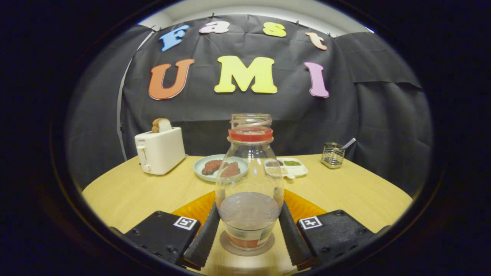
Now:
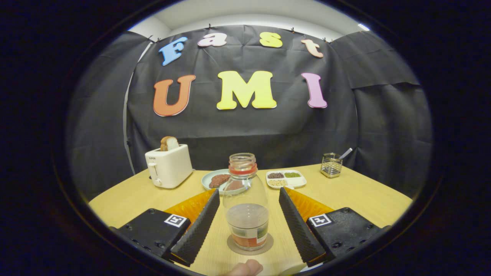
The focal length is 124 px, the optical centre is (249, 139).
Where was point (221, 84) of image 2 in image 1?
[220, 67]
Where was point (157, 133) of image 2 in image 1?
[151, 116]
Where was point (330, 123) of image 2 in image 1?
[330, 114]
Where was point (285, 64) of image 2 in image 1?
[288, 53]
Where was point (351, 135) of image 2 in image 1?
[351, 129]
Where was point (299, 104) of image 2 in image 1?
[301, 91]
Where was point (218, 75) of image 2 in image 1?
[218, 59]
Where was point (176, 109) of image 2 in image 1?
[172, 91]
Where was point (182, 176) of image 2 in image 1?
[173, 162]
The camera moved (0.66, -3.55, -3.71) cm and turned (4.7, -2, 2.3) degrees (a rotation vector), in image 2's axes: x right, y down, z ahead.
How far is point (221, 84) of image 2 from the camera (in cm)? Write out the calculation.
Same point in image 1: (220, 67)
Lens distortion: too large to triangulate
Depth ≈ 65.0 cm
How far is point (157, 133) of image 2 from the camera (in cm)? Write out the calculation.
Same point in image 1: (151, 116)
Lens distortion: too large to triangulate
Depth ≈ 62.4 cm
